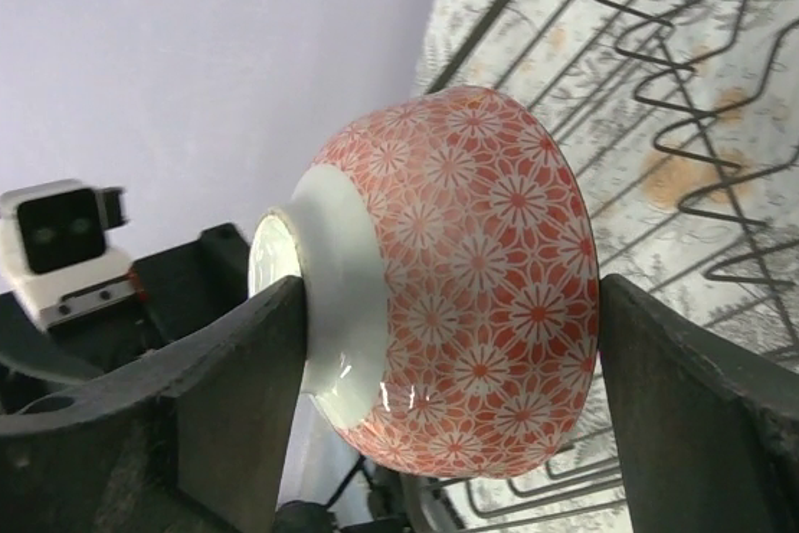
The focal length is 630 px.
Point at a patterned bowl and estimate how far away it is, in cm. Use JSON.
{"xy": [426, 231], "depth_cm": 12.9}
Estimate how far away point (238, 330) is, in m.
0.103
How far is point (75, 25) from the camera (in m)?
0.569
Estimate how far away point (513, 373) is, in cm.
13.0
